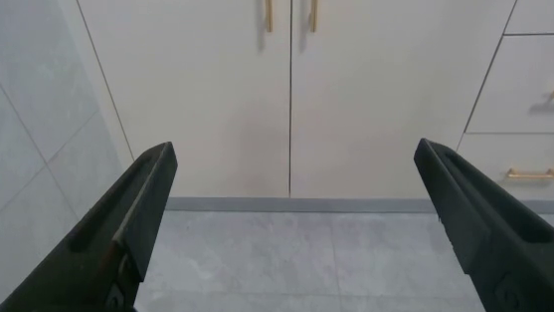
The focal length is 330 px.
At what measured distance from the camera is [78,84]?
68.0cm

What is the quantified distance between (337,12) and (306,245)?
0.614 metres

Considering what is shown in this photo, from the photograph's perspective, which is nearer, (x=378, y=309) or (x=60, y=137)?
(x=60, y=137)

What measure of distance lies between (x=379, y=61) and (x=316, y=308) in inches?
23.29

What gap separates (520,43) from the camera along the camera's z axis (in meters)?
0.639

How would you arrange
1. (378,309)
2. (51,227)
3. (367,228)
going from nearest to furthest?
(51,227) < (378,309) < (367,228)

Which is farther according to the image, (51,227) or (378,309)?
(378,309)

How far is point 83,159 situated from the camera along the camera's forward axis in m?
0.696

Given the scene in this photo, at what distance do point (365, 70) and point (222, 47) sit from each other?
0.984ft

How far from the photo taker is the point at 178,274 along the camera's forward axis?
0.862 meters

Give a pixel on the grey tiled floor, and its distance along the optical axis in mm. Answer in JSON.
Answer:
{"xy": [254, 261], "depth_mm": 890}

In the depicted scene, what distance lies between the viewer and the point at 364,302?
0.795m

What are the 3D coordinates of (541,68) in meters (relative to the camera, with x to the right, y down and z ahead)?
(0.544, -0.180, 0.668)

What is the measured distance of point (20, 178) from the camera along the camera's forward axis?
20.77 inches

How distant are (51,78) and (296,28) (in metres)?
0.476

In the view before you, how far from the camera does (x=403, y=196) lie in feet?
2.986

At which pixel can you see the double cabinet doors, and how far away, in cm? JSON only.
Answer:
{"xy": [214, 101], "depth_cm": 74.3}

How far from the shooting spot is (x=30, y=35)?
0.553m

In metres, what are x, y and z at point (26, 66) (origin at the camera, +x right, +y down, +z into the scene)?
(-0.428, -0.153, 0.545)
